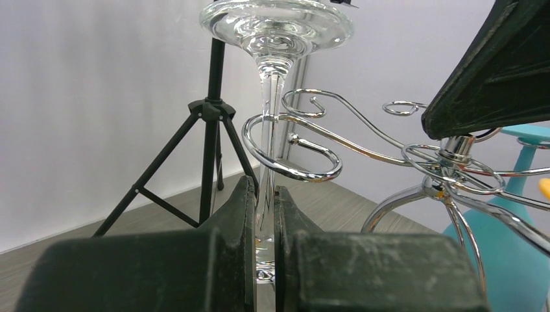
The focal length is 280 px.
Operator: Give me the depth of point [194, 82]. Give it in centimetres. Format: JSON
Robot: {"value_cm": 62.5}
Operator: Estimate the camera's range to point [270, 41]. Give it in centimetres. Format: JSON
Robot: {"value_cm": 11.8}
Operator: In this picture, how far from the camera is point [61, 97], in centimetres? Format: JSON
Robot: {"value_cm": 44.5}
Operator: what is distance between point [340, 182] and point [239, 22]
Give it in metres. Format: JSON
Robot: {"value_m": 0.800}
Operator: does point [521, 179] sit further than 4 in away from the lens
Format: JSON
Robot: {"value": true}
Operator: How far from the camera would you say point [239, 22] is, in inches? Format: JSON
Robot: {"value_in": 4.5}
